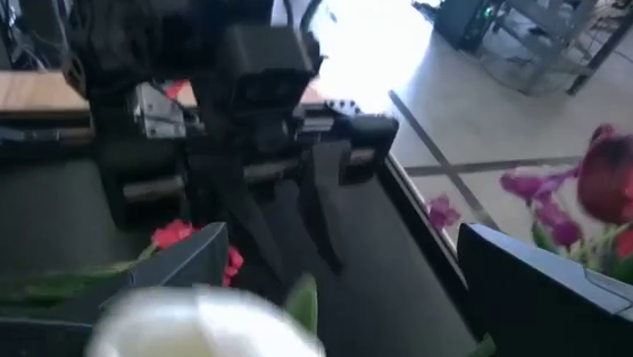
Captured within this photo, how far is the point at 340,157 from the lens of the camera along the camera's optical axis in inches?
9.04

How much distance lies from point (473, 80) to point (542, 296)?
311.1 cm

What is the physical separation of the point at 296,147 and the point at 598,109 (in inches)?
142.02

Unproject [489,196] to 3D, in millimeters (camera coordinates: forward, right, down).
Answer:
(1921, 900, 91)

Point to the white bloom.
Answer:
(207,341)

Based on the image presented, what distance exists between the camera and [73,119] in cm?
47.7

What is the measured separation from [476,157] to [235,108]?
2.16 metres

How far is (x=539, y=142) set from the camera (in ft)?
7.89

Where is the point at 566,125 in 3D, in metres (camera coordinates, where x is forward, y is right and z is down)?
(2.670, 1.822, -0.385)

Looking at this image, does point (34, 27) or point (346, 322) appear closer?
point (346, 322)

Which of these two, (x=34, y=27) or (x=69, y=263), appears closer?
(x=69, y=263)

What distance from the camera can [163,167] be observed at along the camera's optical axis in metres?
0.20

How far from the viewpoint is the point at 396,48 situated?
2.94 meters

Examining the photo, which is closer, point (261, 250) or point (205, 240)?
point (205, 240)

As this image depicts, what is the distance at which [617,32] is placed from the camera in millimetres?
2782

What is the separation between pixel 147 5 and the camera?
26.5 centimetres

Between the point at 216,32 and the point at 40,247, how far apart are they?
0.30 metres

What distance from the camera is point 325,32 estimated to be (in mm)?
2881
